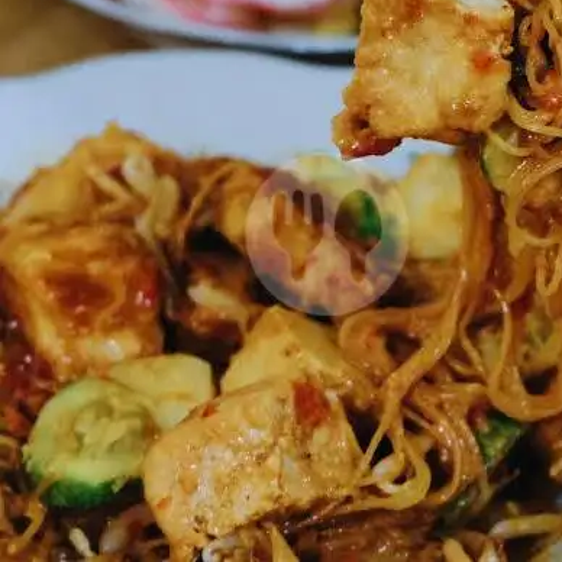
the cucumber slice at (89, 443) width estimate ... 31 millimetres
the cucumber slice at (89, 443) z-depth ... 353 millimetres
